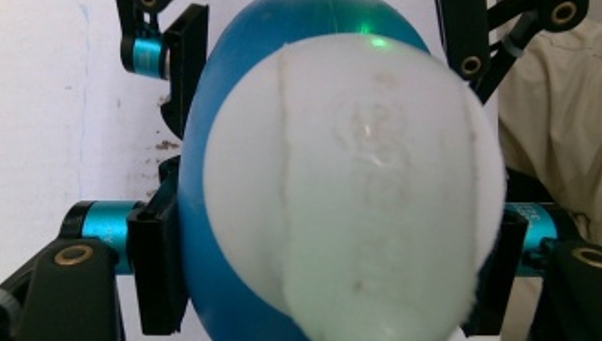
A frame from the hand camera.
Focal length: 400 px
Prompt: How far do you reckon the spot at column 400, row 290 is from the cap near column 343, row 201? Tell me briefly.
Response: It's about 1.5 cm.

Prompt: distance camera the cap near column 343, row 201
Tell me briefly.
Response: Roughly 5.9 cm.

Prompt: Seen from the camera, which is farther off, the spot at column 41, row 236 or the spot at column 458, row 90? Tell me briefly.
Response: The spot at column 41, row 236.

Prompt: Give me the range from the camera to the spot at column 95, row 237. Tell me briefly.
Response: The camera is 8.1 cm from the spot at column 95, row 237.

Prompt: Work out how far the spot at column 239, row 318 is from the camera's viewpoint. Tell me briefly.
Response: 8.0 cm from the camera.

Prompt: Looking at this photo, what's the depth of the spot at column 134, row 234? Tell me briefly.
Response: That's 7.8 cm.

Prompt: Camera distance of the spot at column 528, row 232? Tell me briefly.
Response: It's roughly 8.6 cm from the lens.

